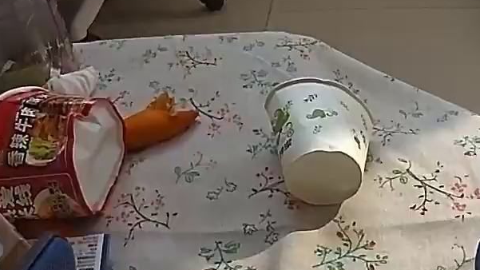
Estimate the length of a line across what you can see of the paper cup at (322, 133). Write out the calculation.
Actual span ~ 9.4 cm
Edge pixels: (308, 78), (341, 201)
Span in pixels = sqrt((341 - 308)**2 + (201 - 78)**2) = 127 px
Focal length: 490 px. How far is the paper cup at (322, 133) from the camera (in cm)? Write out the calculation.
Distance = focal length * actual span / span in pixels = 490 * 9.4 / 127 = 36.3 cm
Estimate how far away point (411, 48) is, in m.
0.961
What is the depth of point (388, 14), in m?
1.073
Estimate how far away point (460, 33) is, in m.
0.986
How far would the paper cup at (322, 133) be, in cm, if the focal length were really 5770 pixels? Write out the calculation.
Distance = focal length * actual span / span in pixels = 5770 * 9.4 / 127 = 427.1 cm
